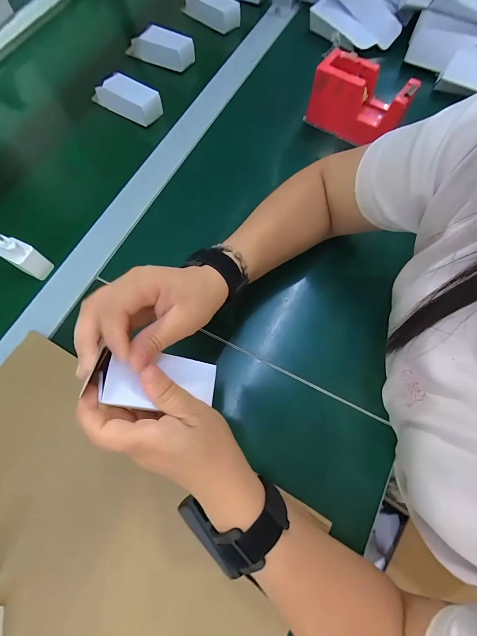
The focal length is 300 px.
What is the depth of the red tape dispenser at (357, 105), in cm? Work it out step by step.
Edge pixels: (314, 74), (407, 112)
Actual size ≈ 13.9 cm
Size in the image = √((407 − 314)² + (112 − 74)²) = 100 px
Depth = focal length × actual size / size in the image = 300 × 13.9 / 100 = 41.7 cm
